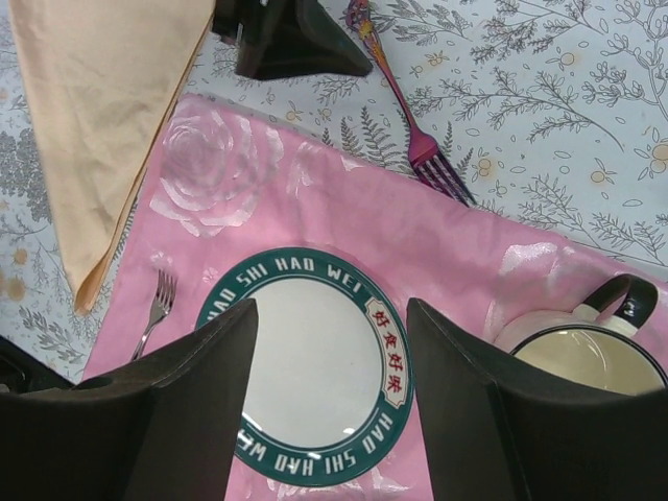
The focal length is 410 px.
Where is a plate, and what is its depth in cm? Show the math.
Location: (330, 391)
Edges: (277, 249), (347, 481)
Span in pixels = sqrt((347 - 277)^2 + (481 - 249)^2) = 242 px
True span: about 19.8 cm
Depth = focal length * true span / span in pixels = 410 * 19.8 / 242 = 33.5 cm
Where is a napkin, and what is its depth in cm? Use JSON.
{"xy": [105, 65], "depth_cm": 43.0}
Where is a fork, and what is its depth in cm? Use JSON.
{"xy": [428, 161], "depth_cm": 32.4}
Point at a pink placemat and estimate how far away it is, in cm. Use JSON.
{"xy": [240, 187], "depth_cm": 36.8}
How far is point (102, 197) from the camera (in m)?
0.434
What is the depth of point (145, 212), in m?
0.405
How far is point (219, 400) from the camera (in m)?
0.102
